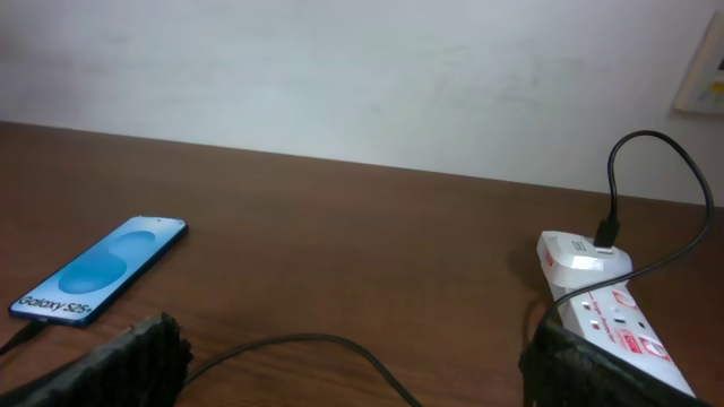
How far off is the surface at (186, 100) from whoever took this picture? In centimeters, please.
It's roughly 64.9 cm from the lens.
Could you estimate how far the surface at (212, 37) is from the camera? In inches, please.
That's 23.3 in.
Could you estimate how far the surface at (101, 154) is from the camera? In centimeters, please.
The depth is 61.8 cm.
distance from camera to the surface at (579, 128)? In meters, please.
It's 0.557 m away.
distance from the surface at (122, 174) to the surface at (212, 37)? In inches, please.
I'd say 10.2 in.
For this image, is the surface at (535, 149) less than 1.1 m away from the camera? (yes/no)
Yes
